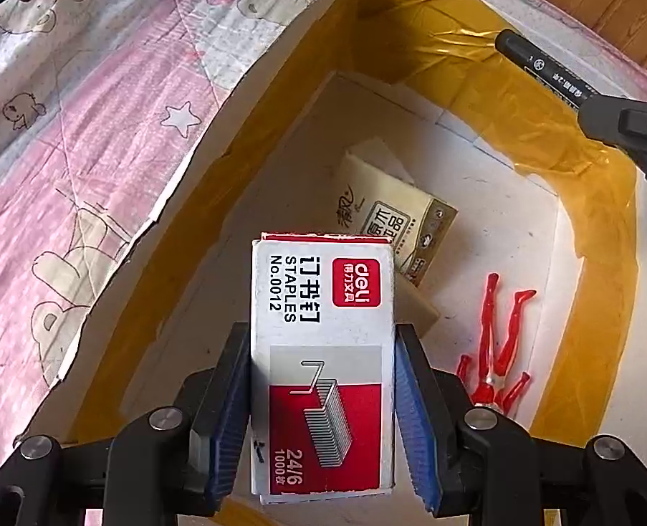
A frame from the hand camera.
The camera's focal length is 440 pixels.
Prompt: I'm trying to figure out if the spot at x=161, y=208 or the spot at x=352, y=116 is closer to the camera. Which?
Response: The spot at x=161, y=208, it seems.

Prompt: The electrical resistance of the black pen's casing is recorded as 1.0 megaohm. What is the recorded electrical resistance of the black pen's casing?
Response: The recorded electrical resistance of the black pen's casing is 1.0 megaohm.

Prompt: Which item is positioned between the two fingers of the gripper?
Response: The box of staples is between the two gripper fingers.

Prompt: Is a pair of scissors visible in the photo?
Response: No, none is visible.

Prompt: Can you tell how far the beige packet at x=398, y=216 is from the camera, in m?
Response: 0.251 metres or so.

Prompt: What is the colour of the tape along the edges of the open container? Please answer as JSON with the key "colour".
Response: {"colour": "yellow-brown"}

